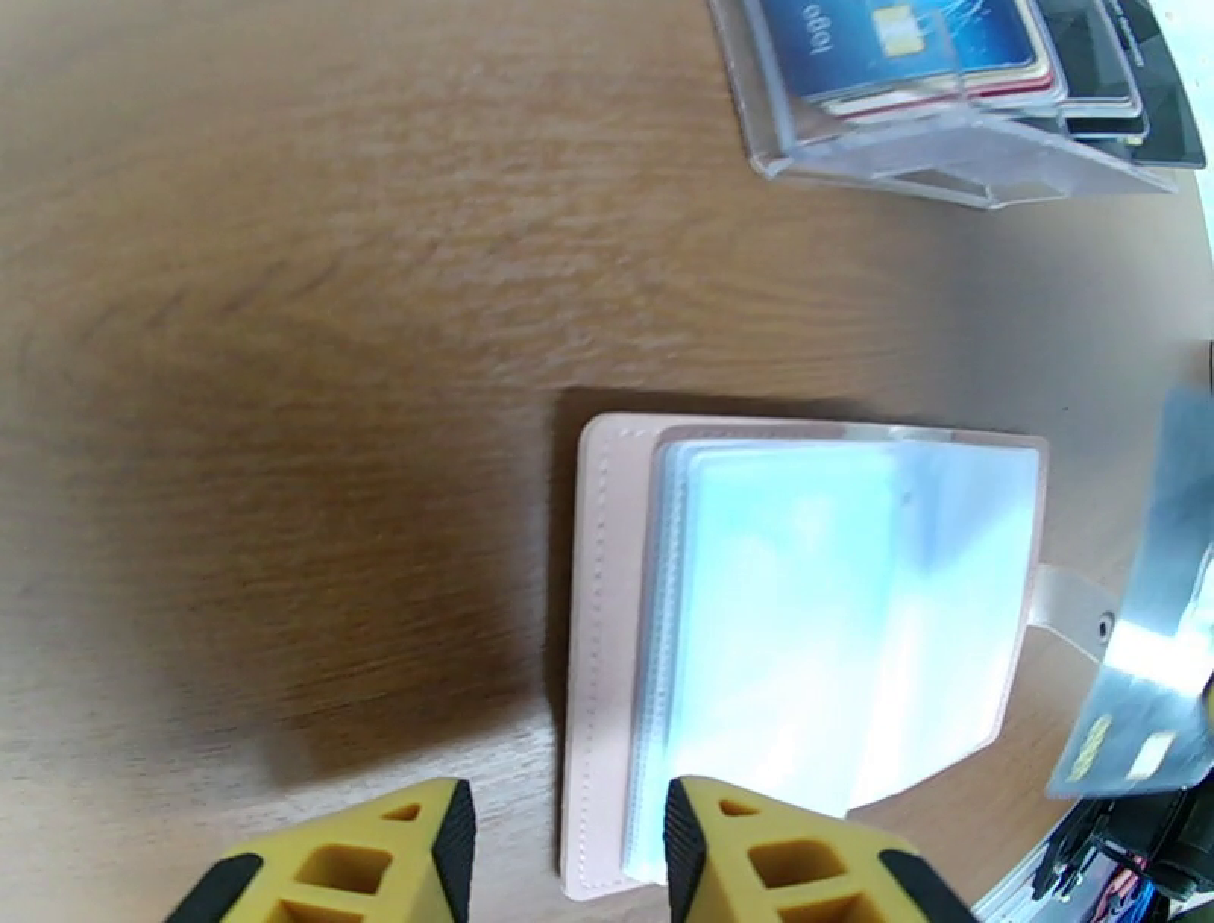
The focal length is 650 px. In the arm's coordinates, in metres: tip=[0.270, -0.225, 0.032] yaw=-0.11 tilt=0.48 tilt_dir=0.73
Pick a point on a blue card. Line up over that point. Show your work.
Blue card: at (836, 46)
Spot straight below the gripper: (547, 718)
Error right in the image ≈ 0.052 m
Error up in the image ≈ 0.131 m
Image right, in the arm's axes = (cos(yaw), sin(yaw)) = (cos(-0.11), sin(-0.11)) = (0.994, -0.110)
Image up, in the arm's axes = (-sin(yaw), cos(yaw)) = (0.110, 0.994)
Move = error right × image right + error up × image up = 0.052 × (0.994, -0.110) + 0.131 × (0.110, 0.994) = (0.066, 0.124) m
Goal = tip + move = (0.270, -0.225) + (0.066, 0.124) = (0.336, -0.101) m
Length of the move = √(0.066² + 0.124²) = 0.140 m
Lined up to begin with (within 0.02 m)? 0.140 ≥ 0.02, so no
